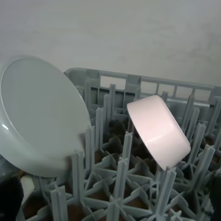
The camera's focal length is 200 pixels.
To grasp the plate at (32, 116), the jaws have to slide left.
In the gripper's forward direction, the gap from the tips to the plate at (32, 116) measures 6 inches.
